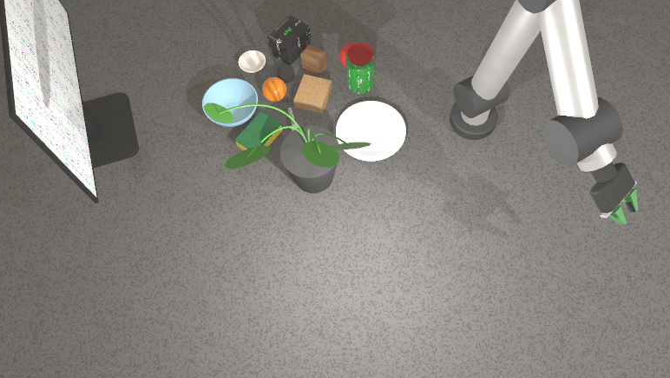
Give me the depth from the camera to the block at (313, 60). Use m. 1.68 m
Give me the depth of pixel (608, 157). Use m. 1.11 m
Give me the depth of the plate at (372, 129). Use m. 1.64 m
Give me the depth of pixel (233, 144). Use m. 1.65 m
